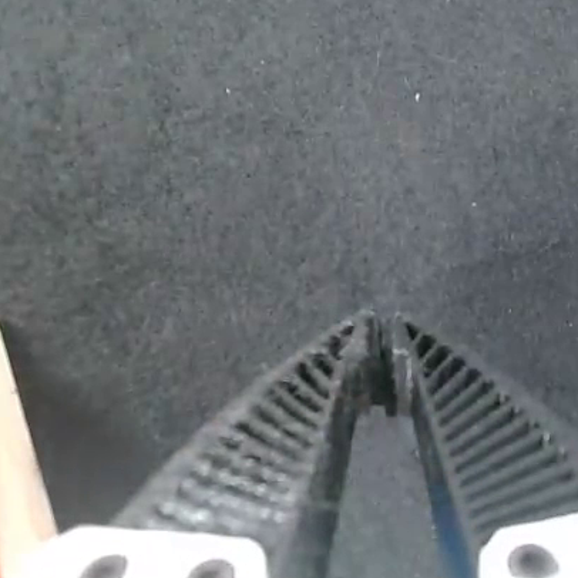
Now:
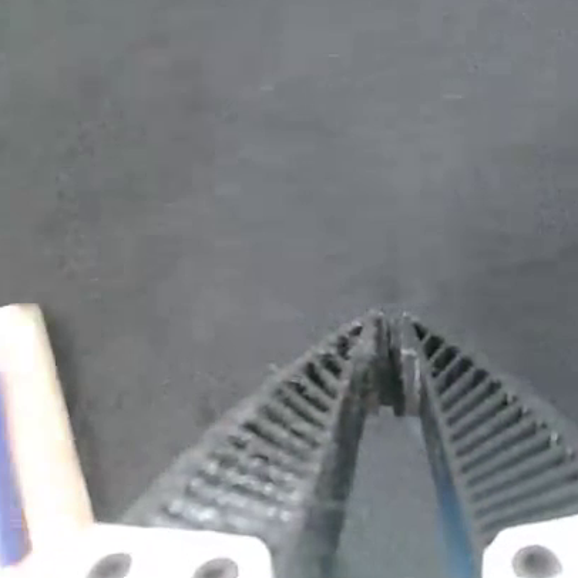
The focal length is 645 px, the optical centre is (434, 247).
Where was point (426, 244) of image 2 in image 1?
[408, 243]
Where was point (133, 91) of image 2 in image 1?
[94, 90]
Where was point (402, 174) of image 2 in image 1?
[381, 171]
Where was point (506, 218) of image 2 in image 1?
[492, 214]
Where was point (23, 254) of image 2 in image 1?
out of view
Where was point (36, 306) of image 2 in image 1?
out of view
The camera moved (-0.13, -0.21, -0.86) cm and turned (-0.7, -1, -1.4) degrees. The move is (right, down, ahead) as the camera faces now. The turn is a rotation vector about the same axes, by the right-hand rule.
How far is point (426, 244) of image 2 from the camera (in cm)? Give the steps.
Match in image 1: (408, 243)
Lens distortion: small
Without the rotation = (408, 243) rotated by (0.7, 1, 1.4) degrees = (419, 235)
Disparity in y = 235 - 244 = -9 px, too small to triangulate
Depth by eye ≈ 16.3 cm
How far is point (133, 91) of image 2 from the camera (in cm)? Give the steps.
Match in image 1: (94, 90)
Lens distortion: small
Without the rotation = (94, 90) rotated by (0.7, 1, 1.4) degrees = (111, 75)
Disparity in x = 111 - 133 = -22 px
Pixels from centre = 111 - 434 = -323 px
Depth = (focal length × move right - pixels from centre × move ahead) / disparity = (645 × (-0.13) - (-323) × (-0.86)) / (-22) = (-83.85 - 277.78) / (-22) = -361.63 / (-22) = 16.4 cm
